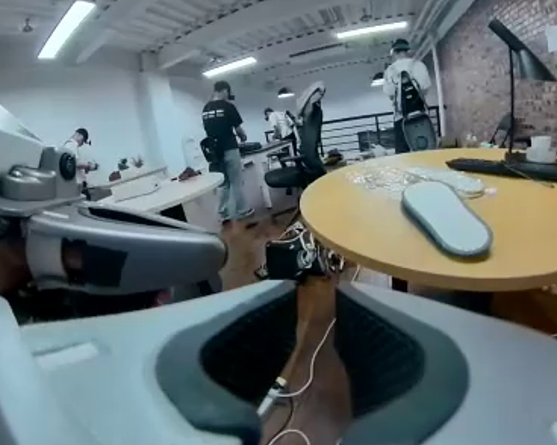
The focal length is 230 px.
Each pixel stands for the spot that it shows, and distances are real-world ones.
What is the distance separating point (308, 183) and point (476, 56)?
3.117 m

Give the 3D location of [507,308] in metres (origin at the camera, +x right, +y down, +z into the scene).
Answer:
(1.096, 0.502, 0.809)

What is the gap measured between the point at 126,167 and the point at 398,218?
164.80 inches

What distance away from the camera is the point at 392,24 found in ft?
7.979

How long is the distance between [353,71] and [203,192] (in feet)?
15.331

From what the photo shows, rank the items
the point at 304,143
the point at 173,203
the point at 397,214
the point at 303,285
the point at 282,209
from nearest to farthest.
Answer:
the point at 397,214 < the point at 173,203 < the point at 303,285 < the point at 304,143 < the point at 282,209

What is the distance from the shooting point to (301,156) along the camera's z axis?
205.7 cm

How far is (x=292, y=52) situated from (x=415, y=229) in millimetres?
5261

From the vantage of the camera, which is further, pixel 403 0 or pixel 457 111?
pixel 457 111

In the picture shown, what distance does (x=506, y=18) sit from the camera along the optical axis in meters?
1.043

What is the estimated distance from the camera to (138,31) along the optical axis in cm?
267.2

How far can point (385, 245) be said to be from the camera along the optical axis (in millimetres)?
369

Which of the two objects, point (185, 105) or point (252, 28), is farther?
point (185, 105)

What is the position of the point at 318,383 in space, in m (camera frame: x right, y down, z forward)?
(0.150, 0.715, 0.937)

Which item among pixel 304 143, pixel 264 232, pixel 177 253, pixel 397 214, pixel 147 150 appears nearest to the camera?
pixel 177 253

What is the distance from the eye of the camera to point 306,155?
204.3cm

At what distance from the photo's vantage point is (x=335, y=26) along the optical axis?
3467 mm

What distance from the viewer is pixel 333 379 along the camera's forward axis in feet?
3.059

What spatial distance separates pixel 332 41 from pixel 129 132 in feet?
14.522

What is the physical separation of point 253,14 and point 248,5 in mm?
208

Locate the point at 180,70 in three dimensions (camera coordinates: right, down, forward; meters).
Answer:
(-2.278, -3.186, 4.218)

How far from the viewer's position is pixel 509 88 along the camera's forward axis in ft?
4.833

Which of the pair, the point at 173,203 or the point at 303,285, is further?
the point at 303,285
